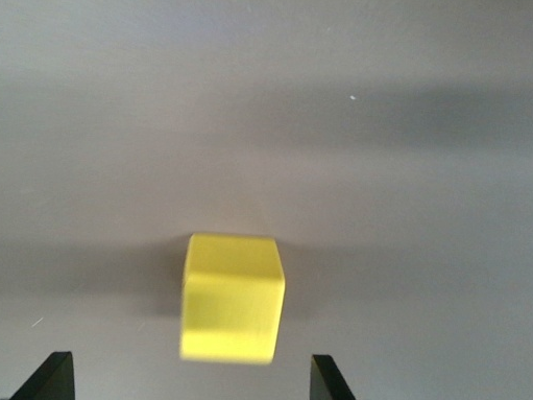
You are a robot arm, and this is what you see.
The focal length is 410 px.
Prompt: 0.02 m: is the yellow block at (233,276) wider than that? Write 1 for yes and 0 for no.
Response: 1

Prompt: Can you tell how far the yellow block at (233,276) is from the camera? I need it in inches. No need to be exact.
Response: The camera is 8 in from the yellow block at (233,276).

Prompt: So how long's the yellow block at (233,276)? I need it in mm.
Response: I'd put the yellow block at (233,276) at 70 mm.

